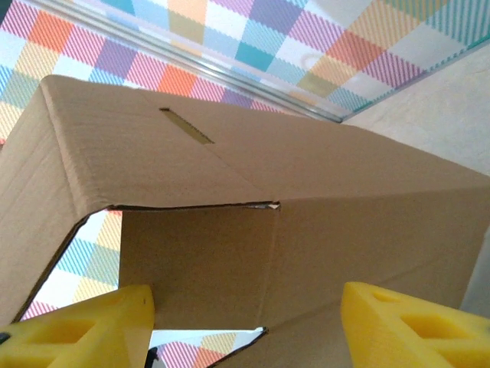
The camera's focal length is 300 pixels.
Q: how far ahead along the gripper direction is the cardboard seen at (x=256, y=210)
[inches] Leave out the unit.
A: 0.8
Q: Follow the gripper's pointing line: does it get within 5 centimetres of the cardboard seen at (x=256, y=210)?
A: yep
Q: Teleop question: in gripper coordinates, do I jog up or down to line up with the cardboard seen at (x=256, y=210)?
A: up
